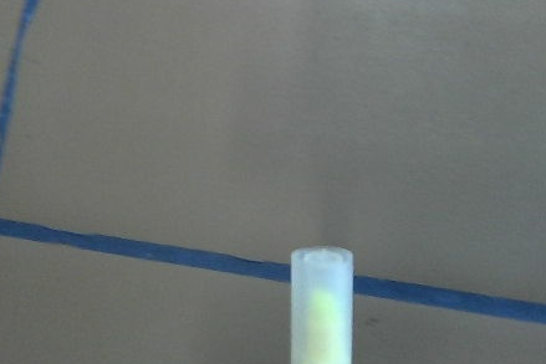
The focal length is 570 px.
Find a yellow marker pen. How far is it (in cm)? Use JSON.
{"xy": [322, 271], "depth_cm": 14.3}
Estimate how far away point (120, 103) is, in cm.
36.5
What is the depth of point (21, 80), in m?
0.38
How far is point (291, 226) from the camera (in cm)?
33.1
